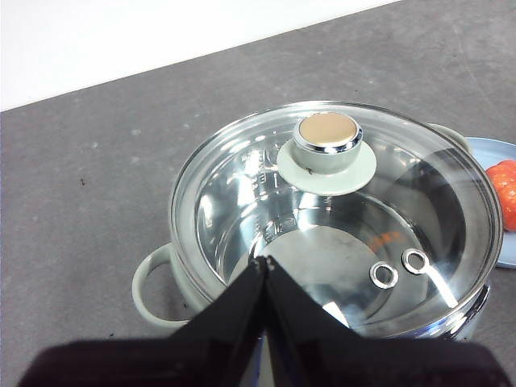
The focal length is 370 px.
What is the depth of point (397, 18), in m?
0.81
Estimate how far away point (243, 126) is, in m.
0.34
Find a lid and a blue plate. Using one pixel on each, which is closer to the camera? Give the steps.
Lid: pixel (393, 254), depth ≈ 31.4 cm
Blue plate: pixel (489, 152), depth ≈ 48.3 cm
Compare the depths: 31.4 < 48.3
Closer: lid
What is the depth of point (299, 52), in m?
0.74
